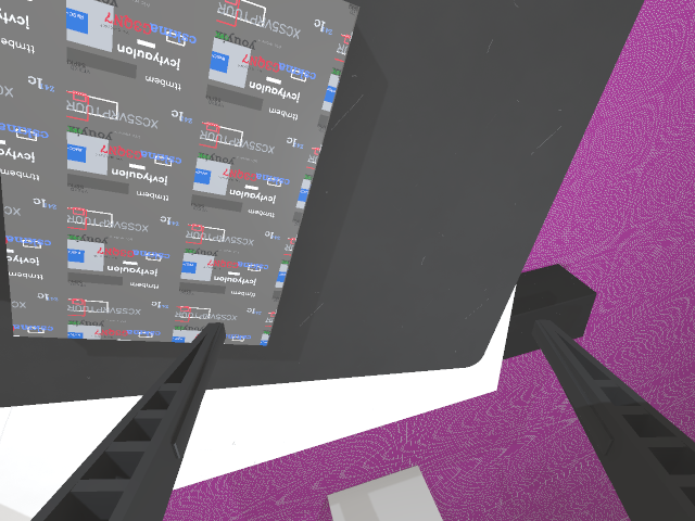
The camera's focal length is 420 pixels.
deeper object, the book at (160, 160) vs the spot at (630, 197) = spot at (630, 197)
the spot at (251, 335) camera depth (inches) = 12.1
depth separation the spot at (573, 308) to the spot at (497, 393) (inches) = 22.4
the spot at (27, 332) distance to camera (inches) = 10.1
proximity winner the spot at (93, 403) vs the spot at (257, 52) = spot at (257, 52)
